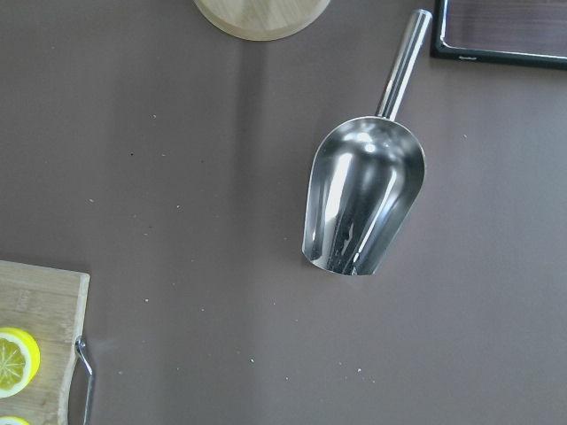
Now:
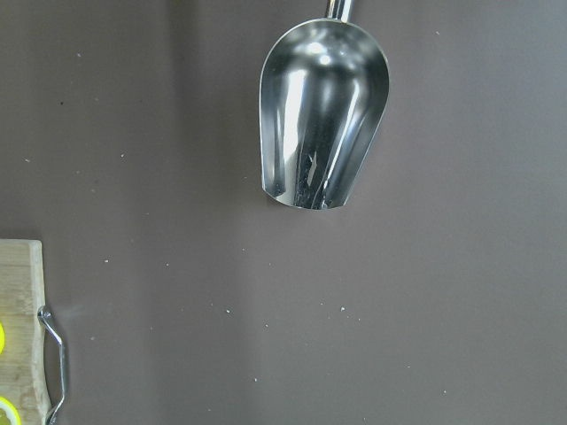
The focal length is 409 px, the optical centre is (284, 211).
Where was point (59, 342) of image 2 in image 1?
[90, 372]
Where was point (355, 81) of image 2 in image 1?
[393, 169]
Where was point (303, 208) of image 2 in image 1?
[334, 272]
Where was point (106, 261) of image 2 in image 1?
[146, 300]
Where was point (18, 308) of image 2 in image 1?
[58, 335]
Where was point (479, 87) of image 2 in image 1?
[497, 185]
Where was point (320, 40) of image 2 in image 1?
[367, 131]
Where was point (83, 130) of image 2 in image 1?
[147, 180]
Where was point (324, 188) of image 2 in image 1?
[356, 257]
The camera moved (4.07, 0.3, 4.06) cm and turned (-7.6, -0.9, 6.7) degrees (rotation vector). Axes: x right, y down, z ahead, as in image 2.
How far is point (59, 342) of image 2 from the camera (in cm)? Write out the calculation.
In image 1: (90, 372)
Lens distortion: small
Without the rotation = (90, 372) rotated by (7.6, 0.9, -6.7) degrees = (122, 331)
Parallax in x = 122 − 59 = 63 px
Pixels from centre = 122 − 284 = -162 px
Depth = (focal length × move right − pixels from centre × move ahead) ÷ parallax = (409 × 4.07 − (-162) × 4.06) ÷ 63 = (1664.63 − (-657.72)) ÷ 63 = 2322.35 ÷ 63 = 36.9 cm
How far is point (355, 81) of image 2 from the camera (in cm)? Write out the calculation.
In image 1: (393, 169)
Lens distortion: small
Without the rotation = (393, 169) rotated by (7.6, 0.9, -6.7) degrees = (394, 100)
Parallax in x = 394 − 355 = 39 px
Pixels from centre = 394 − 284 = 110 px
Depth = (focal length × move right − pixels from centre × move ahead) ÷ parallax = (409 × 4.07 − 110 × 4.06) ÷ 39 = (1664.63 − 446.6) ÷ 39 = 1218.03 ÷ 39 = 31.2 cm
